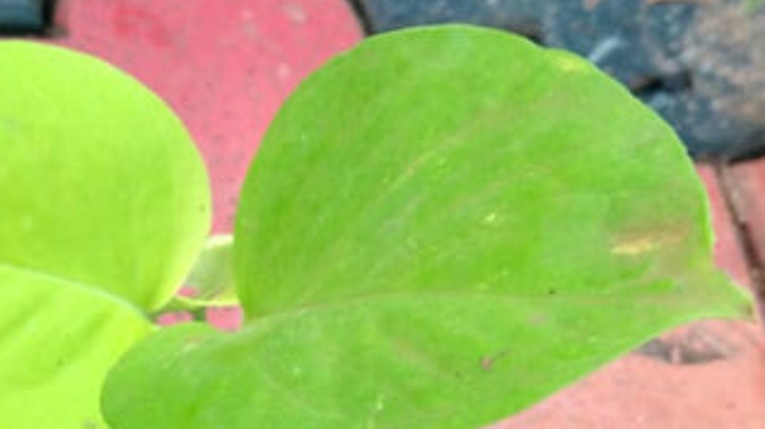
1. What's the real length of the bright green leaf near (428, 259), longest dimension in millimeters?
Approximately 100 mm.
